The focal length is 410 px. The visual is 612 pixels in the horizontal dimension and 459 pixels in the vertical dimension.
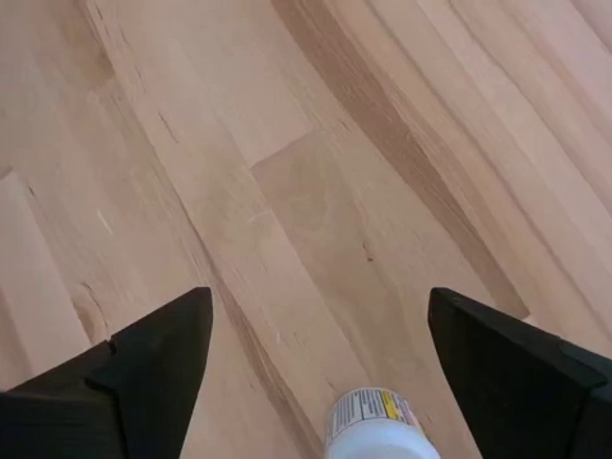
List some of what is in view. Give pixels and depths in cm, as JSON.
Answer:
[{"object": "white bottle", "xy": [376, 429], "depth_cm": 16.6}]

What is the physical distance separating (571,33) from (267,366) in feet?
0.849

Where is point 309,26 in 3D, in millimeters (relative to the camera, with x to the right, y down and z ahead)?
(2, -127, 260)

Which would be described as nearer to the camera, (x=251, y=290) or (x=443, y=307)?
(x=443, y=307)

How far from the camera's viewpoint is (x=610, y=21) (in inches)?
9.55

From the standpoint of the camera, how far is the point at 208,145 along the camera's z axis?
25.6cm

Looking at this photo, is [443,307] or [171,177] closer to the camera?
[443,307]

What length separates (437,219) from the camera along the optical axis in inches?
9.34

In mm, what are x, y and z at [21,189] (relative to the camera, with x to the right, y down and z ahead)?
(-189, -27, 264)

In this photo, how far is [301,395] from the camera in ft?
0.759

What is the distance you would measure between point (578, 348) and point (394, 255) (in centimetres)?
16.2

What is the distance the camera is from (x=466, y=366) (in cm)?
9.1

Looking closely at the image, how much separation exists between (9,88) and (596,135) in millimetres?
370

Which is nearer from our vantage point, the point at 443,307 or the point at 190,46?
the point at 443,307

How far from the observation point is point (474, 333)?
8.7cm

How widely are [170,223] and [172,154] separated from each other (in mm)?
44

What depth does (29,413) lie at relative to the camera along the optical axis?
39 mm

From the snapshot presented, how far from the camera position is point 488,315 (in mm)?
89
